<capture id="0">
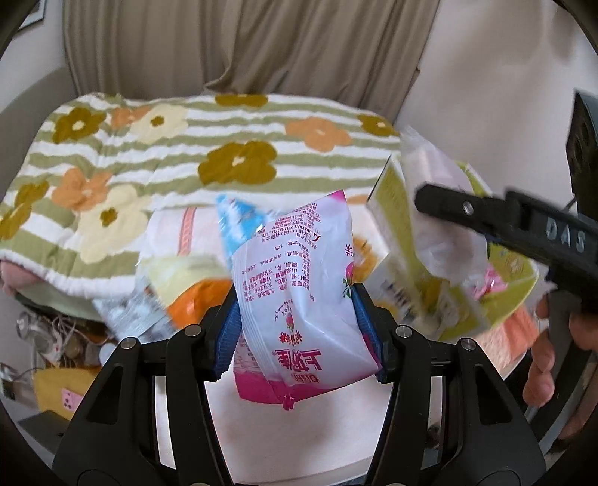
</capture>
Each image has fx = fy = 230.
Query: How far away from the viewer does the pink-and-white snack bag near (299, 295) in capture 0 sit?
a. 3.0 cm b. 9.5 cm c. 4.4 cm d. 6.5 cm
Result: b
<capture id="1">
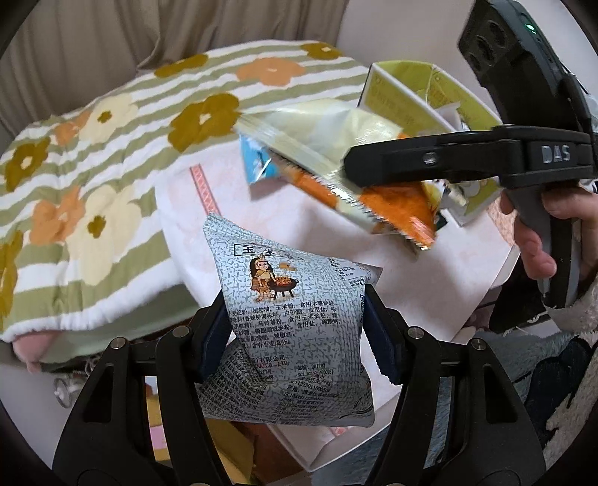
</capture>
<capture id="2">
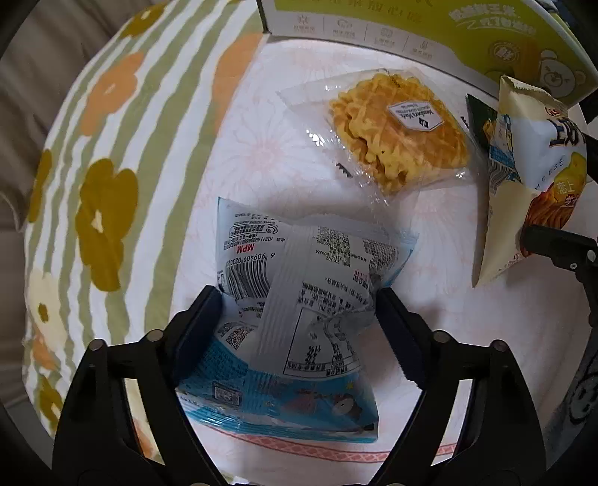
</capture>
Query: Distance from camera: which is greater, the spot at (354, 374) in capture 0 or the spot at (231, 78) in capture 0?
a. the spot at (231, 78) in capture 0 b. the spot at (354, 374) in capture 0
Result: a
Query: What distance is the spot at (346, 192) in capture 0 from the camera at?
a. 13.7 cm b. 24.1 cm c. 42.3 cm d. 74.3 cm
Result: d
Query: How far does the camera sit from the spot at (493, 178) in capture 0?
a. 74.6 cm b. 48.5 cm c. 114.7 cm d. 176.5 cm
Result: a
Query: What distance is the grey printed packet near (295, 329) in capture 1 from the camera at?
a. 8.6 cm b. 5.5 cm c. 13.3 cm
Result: a
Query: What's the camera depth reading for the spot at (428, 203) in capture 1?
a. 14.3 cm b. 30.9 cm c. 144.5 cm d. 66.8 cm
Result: a
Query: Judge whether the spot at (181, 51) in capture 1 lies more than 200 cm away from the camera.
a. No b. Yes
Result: a
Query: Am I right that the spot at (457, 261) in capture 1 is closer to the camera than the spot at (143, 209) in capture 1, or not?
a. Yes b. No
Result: a
